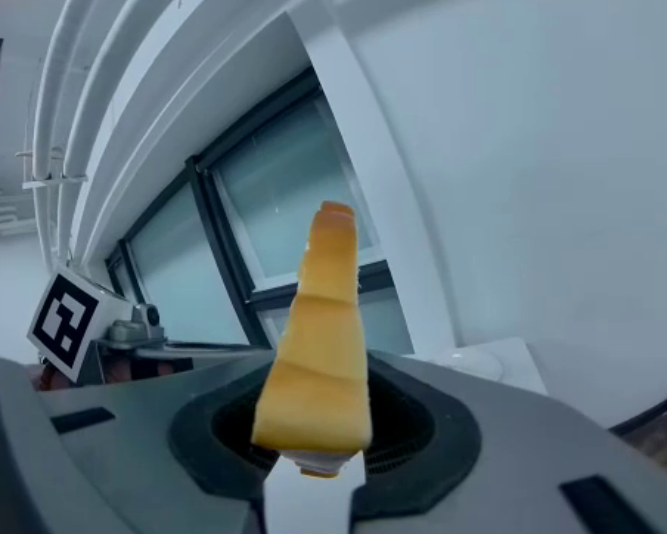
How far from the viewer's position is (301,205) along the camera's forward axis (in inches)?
37.58

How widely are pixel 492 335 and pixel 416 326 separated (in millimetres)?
202

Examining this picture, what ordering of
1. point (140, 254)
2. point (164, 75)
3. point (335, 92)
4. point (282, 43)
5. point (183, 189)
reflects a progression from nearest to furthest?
point (335, 92) → point (282, 43) → point (164, 75) → point (183, 189) → point (140, 254)

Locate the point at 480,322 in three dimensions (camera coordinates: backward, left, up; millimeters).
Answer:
(-508, -371, -146)

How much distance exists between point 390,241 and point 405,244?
1.37 inches

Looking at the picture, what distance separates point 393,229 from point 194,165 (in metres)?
1.143

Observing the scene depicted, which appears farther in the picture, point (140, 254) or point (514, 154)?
point (140, 254)

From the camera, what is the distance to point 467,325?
526 millimetres

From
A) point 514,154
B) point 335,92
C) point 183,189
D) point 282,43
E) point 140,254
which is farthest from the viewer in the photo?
point 140,254

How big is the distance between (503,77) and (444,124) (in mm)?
184

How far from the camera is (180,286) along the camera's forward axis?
1.571 m

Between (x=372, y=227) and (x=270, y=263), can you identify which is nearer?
(x=372, y=227)

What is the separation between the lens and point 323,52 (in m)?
0.415

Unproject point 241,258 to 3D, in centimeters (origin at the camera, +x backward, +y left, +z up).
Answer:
(-117.1, 50.8, 4.0)

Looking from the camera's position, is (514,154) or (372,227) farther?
(372,227)

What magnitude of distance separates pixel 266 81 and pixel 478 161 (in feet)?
2.717

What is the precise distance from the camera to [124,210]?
1.240 m

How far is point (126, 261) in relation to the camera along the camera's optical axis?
184.8 centimetres

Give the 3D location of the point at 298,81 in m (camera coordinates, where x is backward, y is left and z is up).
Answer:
(-0.706, 0.135, 0.732)

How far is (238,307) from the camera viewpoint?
117.2 centimetres

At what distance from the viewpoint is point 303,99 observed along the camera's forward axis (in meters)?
0.747

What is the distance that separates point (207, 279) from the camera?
137.4cm

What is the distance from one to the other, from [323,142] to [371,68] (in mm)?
414
